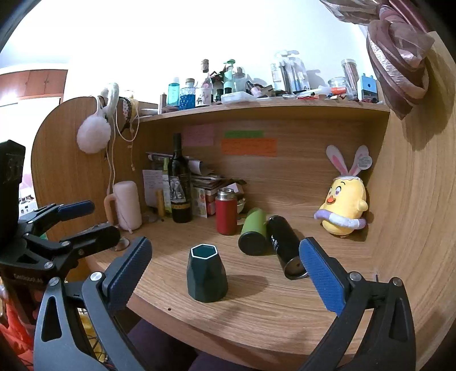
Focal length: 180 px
(1) If the dark wine bottle at column 178, row 166 were perfectly sharp in this shot, would any blur on the cup come from it being behind the focus or in front of the focus?
Solution: In front of the focus
(2) With one ping from a sonar on the camera, would it pick up the echo off the dark wine bottle at column 178, row 166 before the one off the cup?
Solution: No
(3) Rejecting the object shown higher in the frame, which of the cup or the dark wine bottle at column 178, row 166 would be chosen?
Solution: The cup
